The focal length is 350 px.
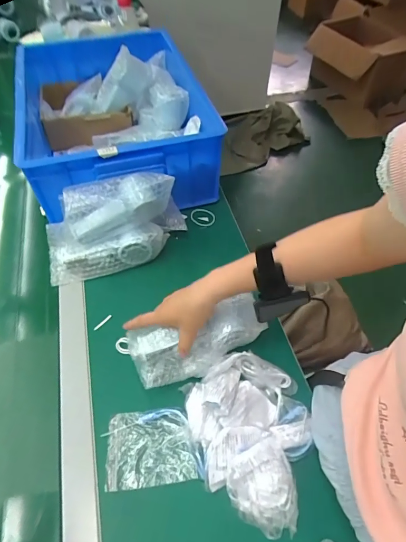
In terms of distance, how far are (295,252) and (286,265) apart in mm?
19

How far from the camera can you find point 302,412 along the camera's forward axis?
460 mm

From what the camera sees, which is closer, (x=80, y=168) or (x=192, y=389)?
(x=192, y=389)

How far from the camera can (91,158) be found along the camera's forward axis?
1.788 ft

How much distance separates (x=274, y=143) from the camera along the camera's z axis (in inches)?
79.35

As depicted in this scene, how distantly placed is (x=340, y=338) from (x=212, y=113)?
3.300 ft

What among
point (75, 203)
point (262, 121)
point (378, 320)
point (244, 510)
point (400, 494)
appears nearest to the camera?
point (400, 494)

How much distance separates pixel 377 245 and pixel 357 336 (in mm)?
1073

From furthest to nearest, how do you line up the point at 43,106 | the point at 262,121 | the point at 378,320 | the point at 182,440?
1. the point at 262,121
2. the point at 378,320
3. the point at 43,106
4. the point at 182,440

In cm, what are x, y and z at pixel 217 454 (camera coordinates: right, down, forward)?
(1.7, 21.9, 41.9)

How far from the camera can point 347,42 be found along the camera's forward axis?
1.98 meters

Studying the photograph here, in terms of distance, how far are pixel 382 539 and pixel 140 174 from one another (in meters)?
0.52

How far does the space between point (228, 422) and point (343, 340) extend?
3.313 feet

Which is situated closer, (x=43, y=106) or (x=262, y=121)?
(x=43, y=106)

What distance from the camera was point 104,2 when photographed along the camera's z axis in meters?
1.09

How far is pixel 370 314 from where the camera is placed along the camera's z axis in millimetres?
1330

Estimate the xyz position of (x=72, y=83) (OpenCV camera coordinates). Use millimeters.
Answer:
(-315, -451, 841)

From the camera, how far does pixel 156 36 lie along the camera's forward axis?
823 mm

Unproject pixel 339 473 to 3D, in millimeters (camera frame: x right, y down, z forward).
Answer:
(145, 215, 371)

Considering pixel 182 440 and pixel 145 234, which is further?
pixel 145 234

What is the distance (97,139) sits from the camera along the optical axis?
72.1 centimetres

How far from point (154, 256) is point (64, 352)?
0.695 ft

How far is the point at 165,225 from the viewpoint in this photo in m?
0.62
